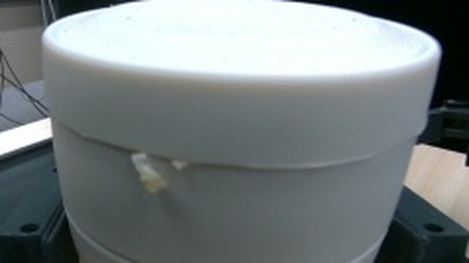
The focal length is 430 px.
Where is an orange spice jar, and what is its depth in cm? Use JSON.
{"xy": [230, 214], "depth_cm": 4.9}
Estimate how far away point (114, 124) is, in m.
0.049
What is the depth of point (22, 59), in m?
1.752
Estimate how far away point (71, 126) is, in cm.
5.3
